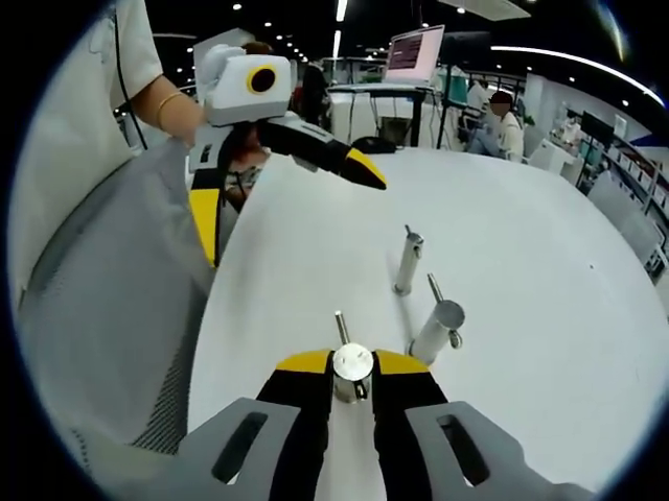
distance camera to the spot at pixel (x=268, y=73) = 13 centimetres
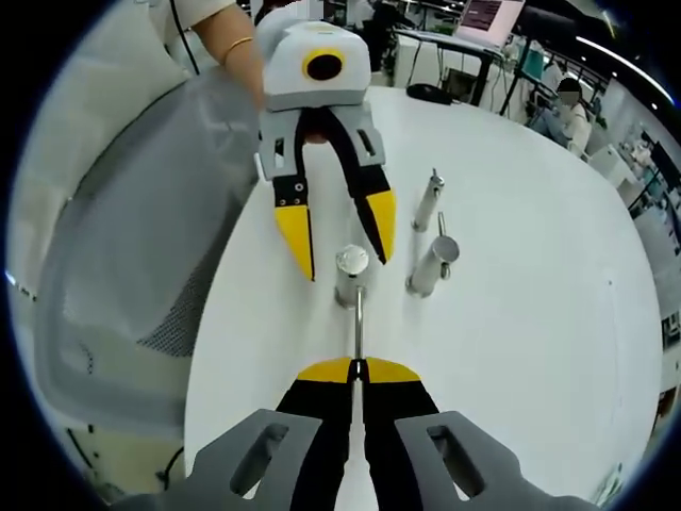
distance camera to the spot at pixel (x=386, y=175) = 26 centimetres
